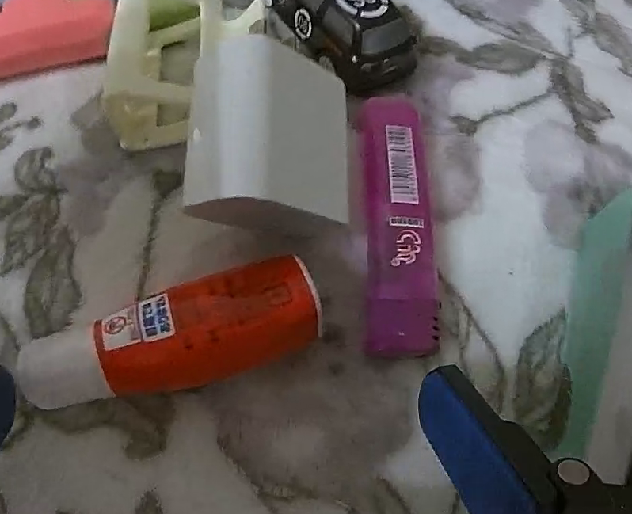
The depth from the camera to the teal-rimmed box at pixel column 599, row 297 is 12.4 centimeters.
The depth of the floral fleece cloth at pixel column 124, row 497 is 10.7 centimeters.
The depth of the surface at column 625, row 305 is 14.5 centimeters.
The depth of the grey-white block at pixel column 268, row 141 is 10.5 centimeters.
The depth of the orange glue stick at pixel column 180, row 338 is 10.4 centimeters.
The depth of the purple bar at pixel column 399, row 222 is 13.3 centimeters.
